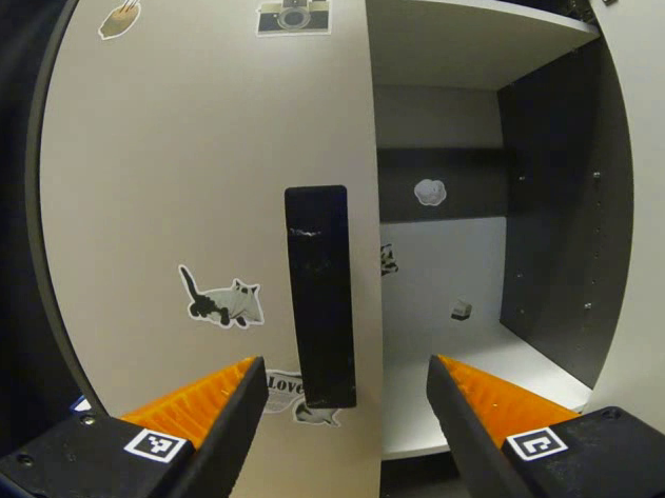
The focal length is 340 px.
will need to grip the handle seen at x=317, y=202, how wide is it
28 millimetres

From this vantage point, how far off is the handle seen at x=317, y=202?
148 millimetres

